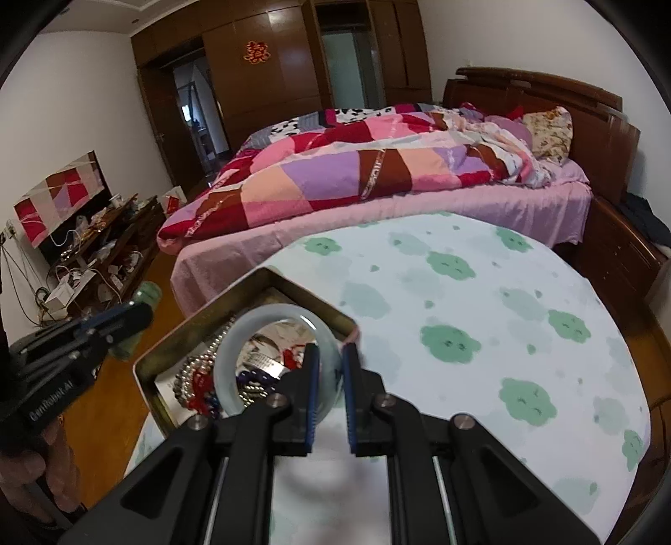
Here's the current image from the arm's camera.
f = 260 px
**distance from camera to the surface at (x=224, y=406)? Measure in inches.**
4.7 in

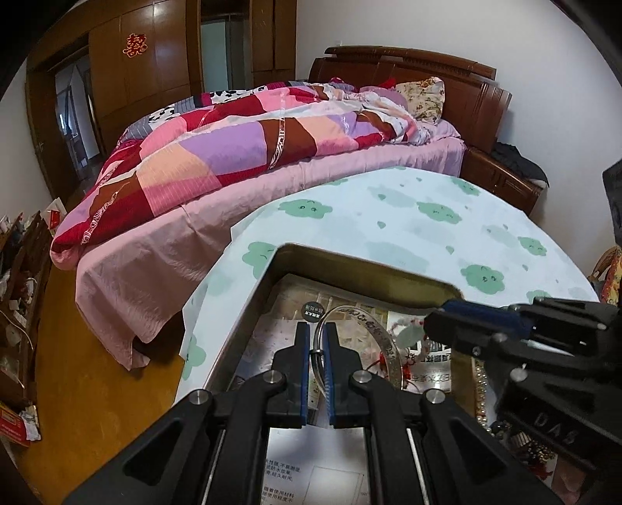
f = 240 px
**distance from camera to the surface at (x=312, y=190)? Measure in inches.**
12.7 in

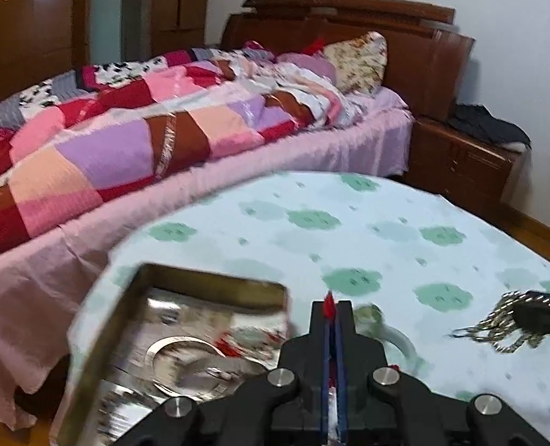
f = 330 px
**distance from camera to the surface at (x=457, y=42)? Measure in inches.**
49.9 in

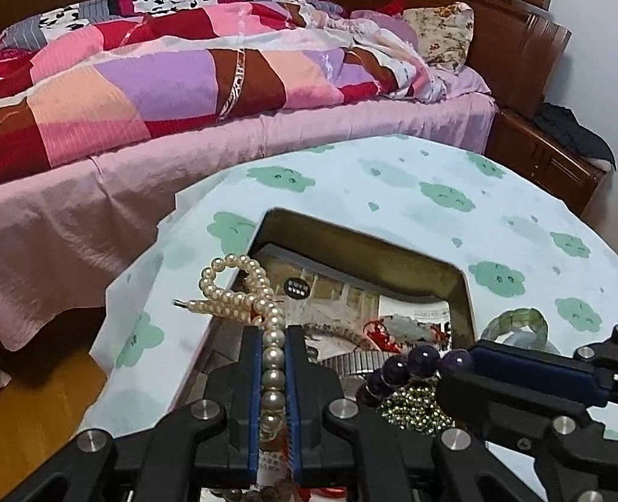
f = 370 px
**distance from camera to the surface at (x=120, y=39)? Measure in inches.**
28.9 in

